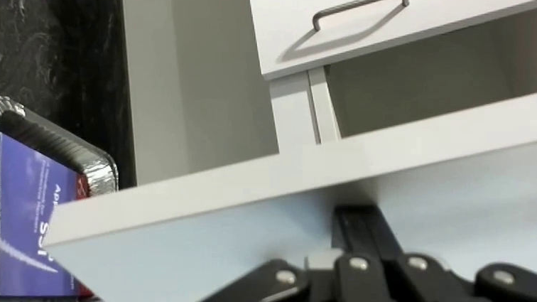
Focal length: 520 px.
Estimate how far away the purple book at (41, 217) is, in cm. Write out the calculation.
Actual size ≈ 22.4 cm
Opposite edges: (40, 296), (43, 155)
Apparent size = √((43 − 40)² + (296 − 155)²) = 141 px
Depth = focal length × actual size ÷ apparent size = 520 × 22.4 ÷ 141 = 82.6 cm
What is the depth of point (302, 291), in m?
0.117
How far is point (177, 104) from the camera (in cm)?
104.5
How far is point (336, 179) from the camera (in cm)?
16.2
